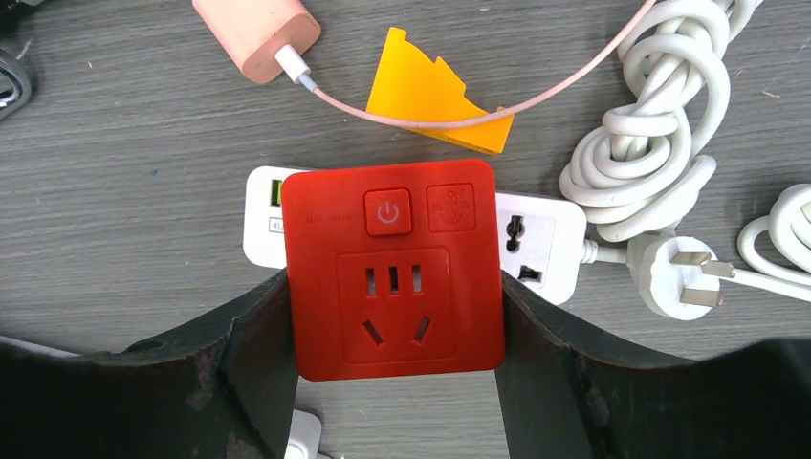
Prompt: After a vertical flip (top swapped with bottom), which half of the image would the pink charger be in, right or left?
Response: left

Prompt: After a vertical flip (top swapped with bottom), which half of the image would the pink charger be in, right or left?
Response: left

Prompt: Drag the power strip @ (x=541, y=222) horizontally toward the nearest side edge of the frame. Which of its sides is at the front, right or left?
Response: right

Prompt: With image x growing to the right, if the target is the red plug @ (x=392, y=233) and the gripper is at the power strip, is the error (target x minus gripper x) negative or positive?
Response: negative

Prompt: If an ultrasonic sensor beside the lens pinged both, which echo would return first: the red plug or the power strip?
Response: the red plug

